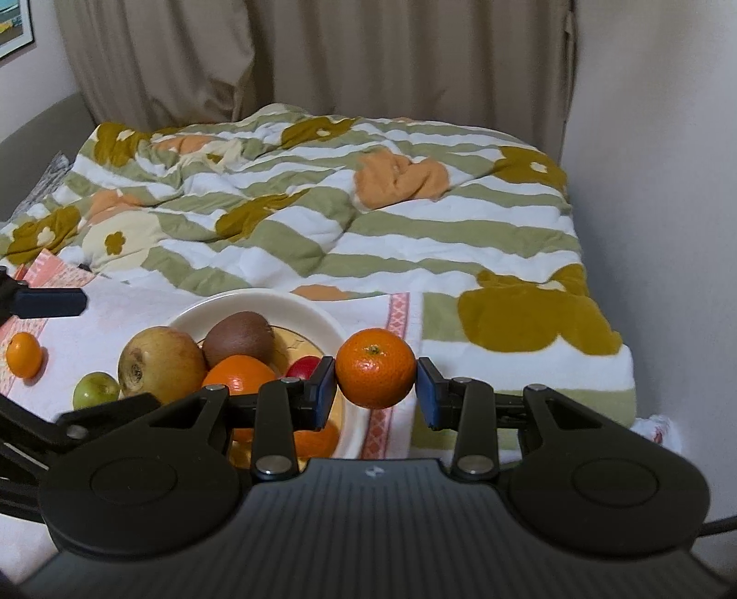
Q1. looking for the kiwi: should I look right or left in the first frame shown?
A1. Left

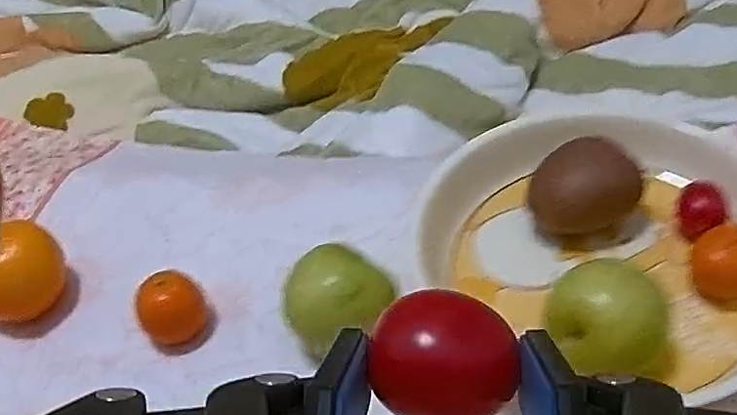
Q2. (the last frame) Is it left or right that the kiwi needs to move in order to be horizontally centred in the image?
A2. Left

